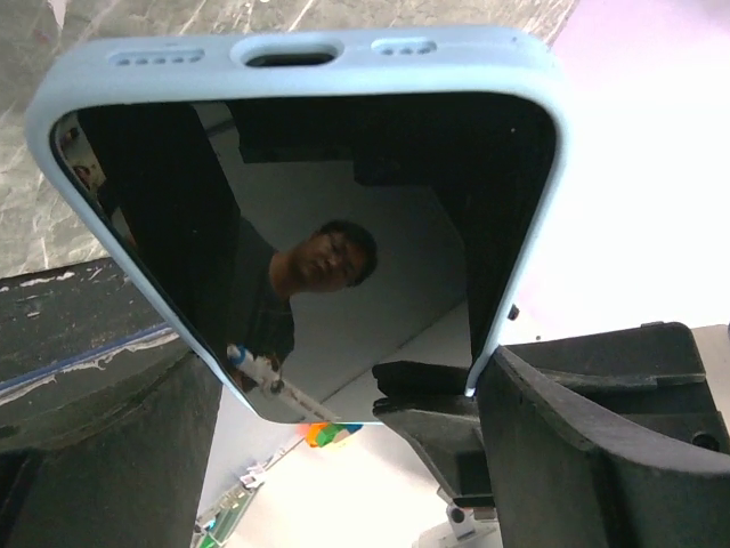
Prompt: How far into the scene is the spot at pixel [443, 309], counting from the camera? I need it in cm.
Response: 10.7cm

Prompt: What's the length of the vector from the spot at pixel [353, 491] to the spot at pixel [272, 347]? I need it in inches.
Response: 45.6in

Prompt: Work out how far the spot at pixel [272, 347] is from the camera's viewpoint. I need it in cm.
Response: 12.5cm

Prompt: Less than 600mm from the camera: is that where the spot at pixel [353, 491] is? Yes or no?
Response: no

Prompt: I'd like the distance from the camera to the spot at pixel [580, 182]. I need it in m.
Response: 0.668m

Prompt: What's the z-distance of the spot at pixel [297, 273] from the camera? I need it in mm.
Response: 99mm

